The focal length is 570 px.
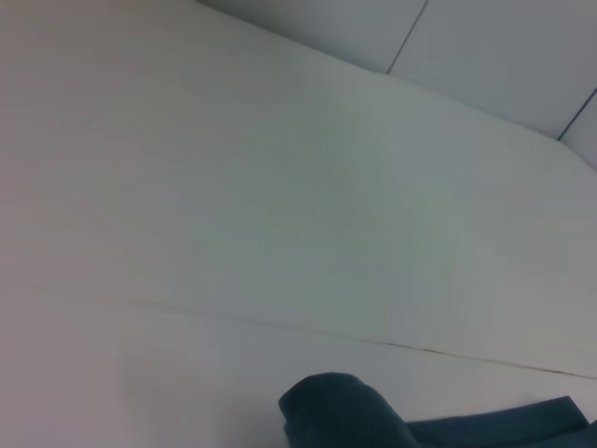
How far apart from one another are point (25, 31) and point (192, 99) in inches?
5.66

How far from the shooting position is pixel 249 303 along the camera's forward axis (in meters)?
0.32

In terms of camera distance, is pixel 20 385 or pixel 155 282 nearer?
pixel 20 385

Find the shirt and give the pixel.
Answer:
(344, 415)

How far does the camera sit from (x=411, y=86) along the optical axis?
0.87 metres

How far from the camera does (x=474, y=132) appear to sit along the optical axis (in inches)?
32.34

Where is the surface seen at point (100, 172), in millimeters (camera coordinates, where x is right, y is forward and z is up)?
(-122, 362, 35)

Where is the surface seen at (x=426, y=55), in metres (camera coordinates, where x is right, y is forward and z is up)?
(0.202, 0.859, 0.259)

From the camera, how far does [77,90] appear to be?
43.3 centimetres

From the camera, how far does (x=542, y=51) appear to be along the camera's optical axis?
897 millimetres

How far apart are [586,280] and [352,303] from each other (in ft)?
1.05

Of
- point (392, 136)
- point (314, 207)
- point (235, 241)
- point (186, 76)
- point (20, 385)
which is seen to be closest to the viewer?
point (20, 385)

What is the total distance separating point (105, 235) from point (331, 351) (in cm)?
14.2

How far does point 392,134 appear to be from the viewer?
0.66 metres

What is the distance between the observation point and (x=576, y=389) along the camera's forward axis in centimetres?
39.8

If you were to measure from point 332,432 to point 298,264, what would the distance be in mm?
142

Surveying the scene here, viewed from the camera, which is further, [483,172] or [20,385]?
[483,172]

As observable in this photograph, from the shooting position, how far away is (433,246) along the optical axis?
47.9 cm
